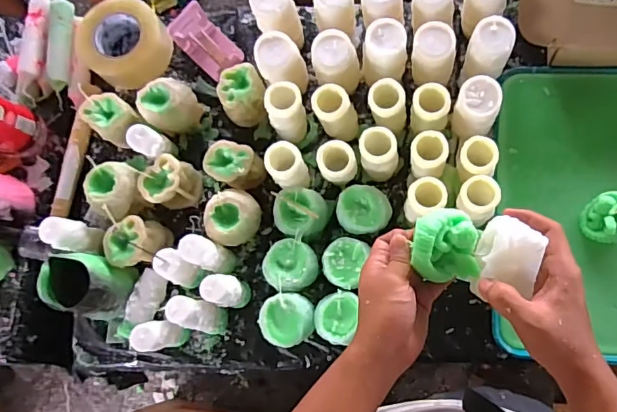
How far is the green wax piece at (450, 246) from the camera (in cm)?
45.5
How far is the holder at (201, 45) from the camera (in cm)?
76.9
